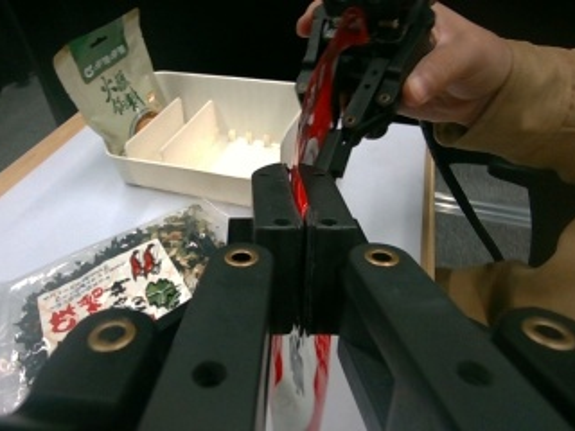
the red foil at pixel (299, 193) distance from viewpoint (centimeters):
10.5
the point at (326, 27) vs the point at (317, 160) depth delta (centimeters):
3.3
the point at (33, 20) depth beyond the point at (554, 167) (centimeters):
84.5
distance from camera to the point at (85, 331) (centimeters):
5.9
